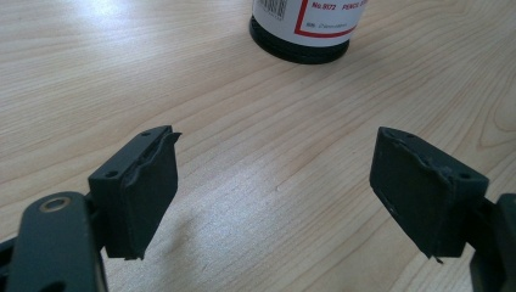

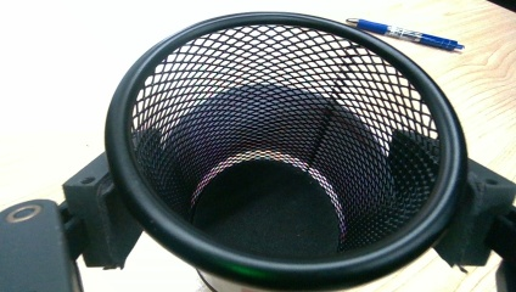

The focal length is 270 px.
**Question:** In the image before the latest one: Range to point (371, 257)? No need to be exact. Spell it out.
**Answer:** Five inches

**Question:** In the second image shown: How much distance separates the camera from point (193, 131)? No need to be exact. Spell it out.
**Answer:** Five inches

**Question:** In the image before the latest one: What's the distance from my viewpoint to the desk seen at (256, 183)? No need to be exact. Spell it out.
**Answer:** Five inches

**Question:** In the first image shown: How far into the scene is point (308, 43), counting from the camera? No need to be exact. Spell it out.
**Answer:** Seven inches

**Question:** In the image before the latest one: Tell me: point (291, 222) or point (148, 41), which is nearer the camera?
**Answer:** Point (291, 222)

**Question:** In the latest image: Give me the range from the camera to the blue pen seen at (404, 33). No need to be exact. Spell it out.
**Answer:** Thirteen inches

